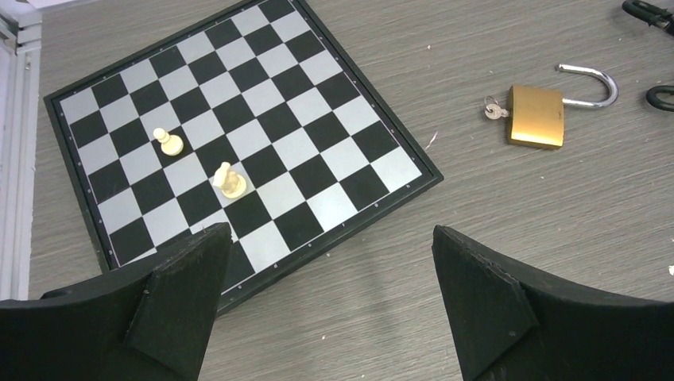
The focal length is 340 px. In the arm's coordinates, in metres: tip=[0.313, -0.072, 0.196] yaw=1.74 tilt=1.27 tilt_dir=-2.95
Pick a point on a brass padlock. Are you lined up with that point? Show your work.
Brass padlock: pixel (534, 111)
Going straight down, the gripper lands at: (346, 288)
Error right in the image ~ 0.194 m
Error up in the image ~ 0.168 m
Image right, in the arm's axes = (cos(yaw), sin(yaw)) = (cos(1.74), sin(1.74)) = (-0.168, 0.986)
Image up, in the arm's axes = (-sin(yaw), cos(yaw)) = (-0.986, -0.168)
Move = error right * image right + error up * image up = 0.194 * (-0.168, 0.986) + 0.168 * (-0.986, -0.168) = (-0.198, 0.163) m
Goal = tip + move = (0.313, -0.072) + (-0.198, 0.163) = (0.115, 0.091) m
Distance to move = sqrt((-0.198)**2 + 0.163**2) = 0.256 m
Lined up (within 0.02 m)? 0.256 >= 0.02, so no
